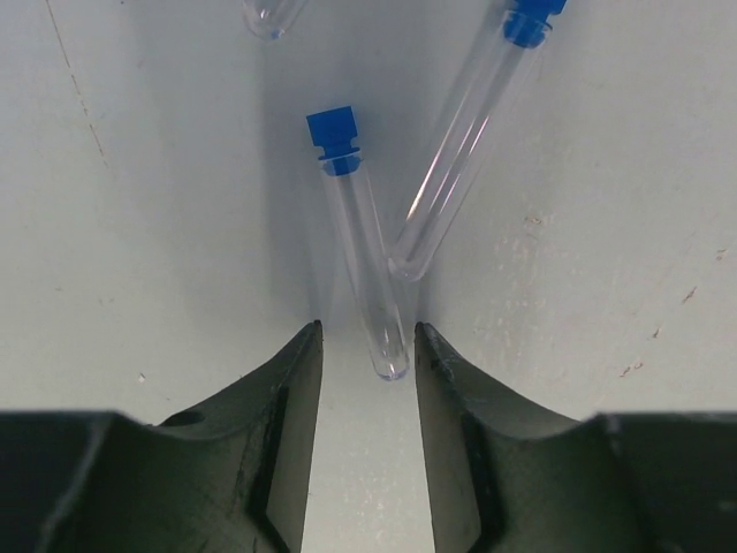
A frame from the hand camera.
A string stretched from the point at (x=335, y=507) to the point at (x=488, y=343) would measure 3.9in.
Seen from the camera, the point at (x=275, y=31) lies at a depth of 4.7in.
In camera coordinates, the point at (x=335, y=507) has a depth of 7.4in.
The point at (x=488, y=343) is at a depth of 6.0in.
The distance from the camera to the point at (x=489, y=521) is 2.4in.
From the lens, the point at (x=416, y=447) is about 6.8in away.
